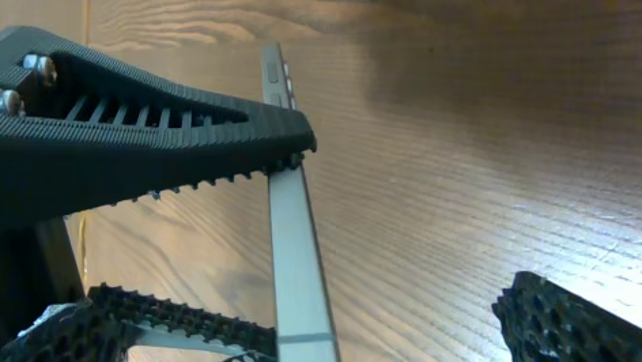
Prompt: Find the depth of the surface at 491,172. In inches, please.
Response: 8.0 inches

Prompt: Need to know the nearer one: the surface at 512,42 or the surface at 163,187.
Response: The surface at 163,187

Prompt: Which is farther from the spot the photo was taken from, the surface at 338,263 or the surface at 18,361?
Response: The surface at 338,263

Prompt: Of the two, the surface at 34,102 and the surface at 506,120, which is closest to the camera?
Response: The surface at 34,102

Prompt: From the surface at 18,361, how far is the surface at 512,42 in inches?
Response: 7.9 inches

